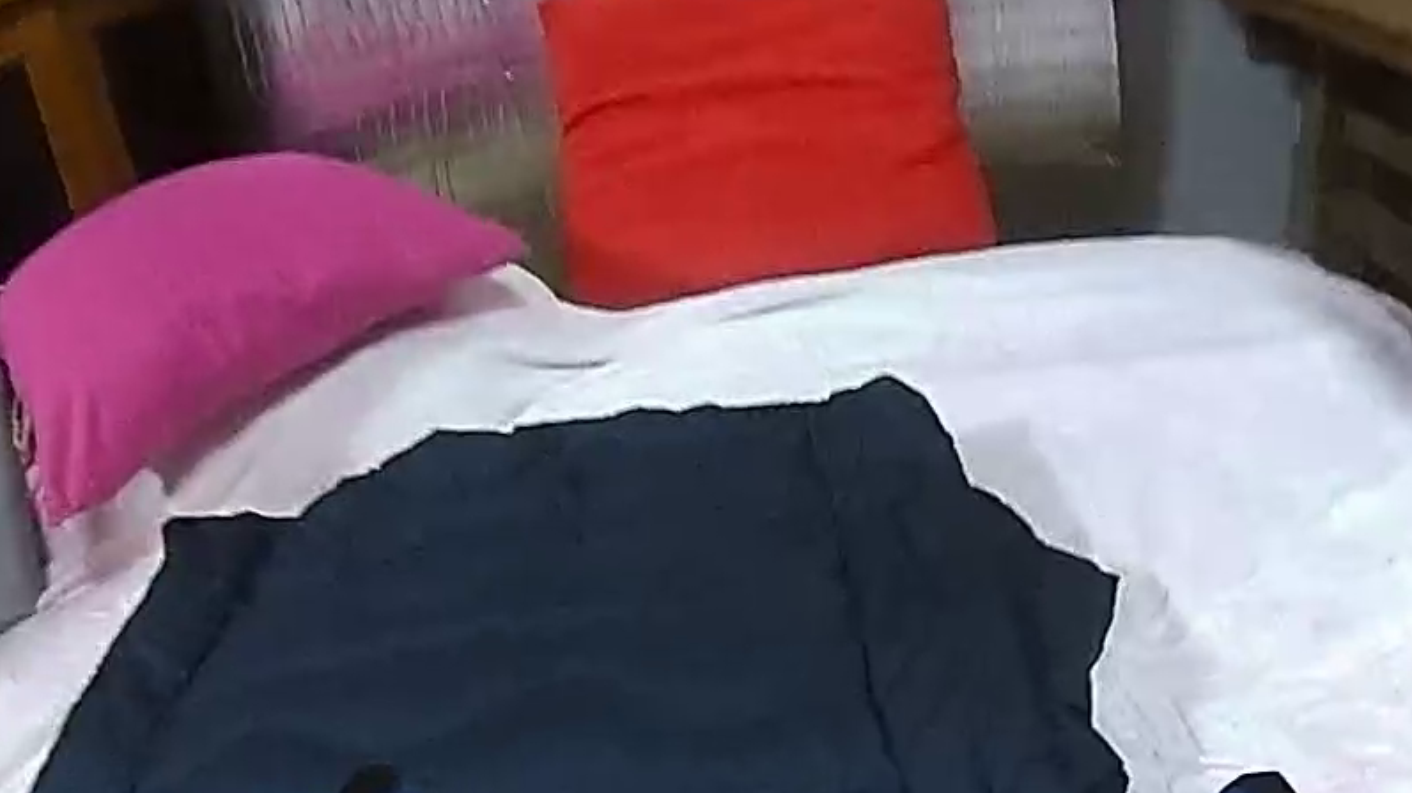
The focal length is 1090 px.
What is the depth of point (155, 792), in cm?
39.9
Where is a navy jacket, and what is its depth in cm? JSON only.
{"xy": [706, 684], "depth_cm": 41.9}
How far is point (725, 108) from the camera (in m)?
0.991
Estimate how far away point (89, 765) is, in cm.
41.3
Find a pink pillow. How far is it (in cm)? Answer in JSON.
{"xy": [193, 292], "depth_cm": 66.5}
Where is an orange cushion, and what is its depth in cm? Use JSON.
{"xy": [755, 108], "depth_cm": 98.5}
